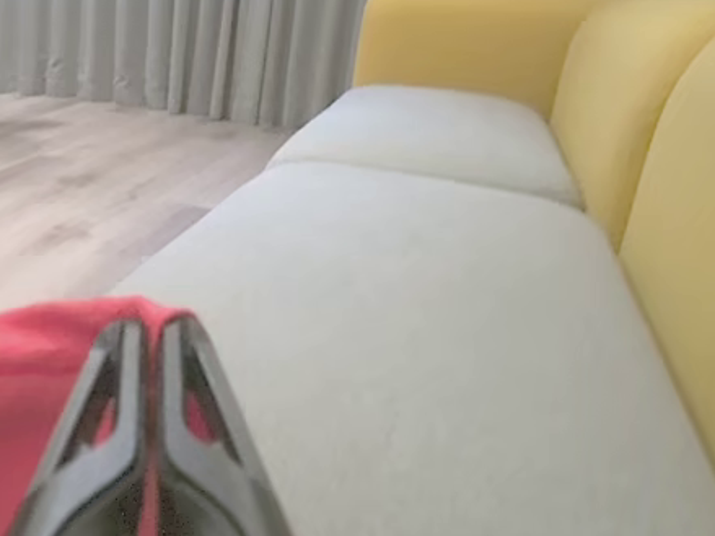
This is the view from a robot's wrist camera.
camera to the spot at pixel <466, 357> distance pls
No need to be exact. About 71 centimeters
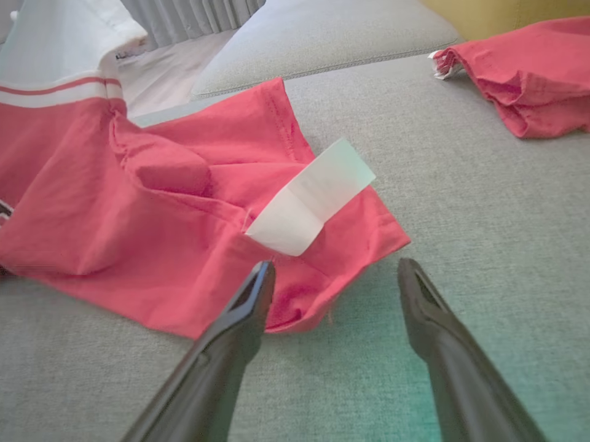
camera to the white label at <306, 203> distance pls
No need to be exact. About 14 centimeters
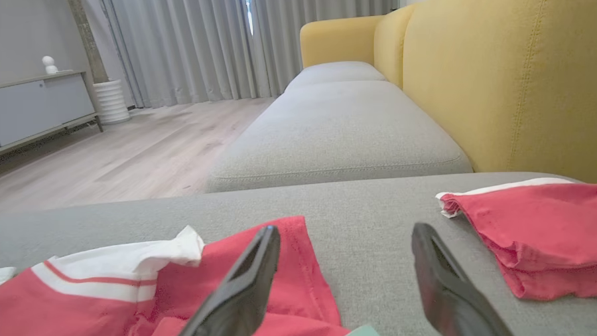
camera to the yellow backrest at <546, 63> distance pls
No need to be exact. About 47 centimeters
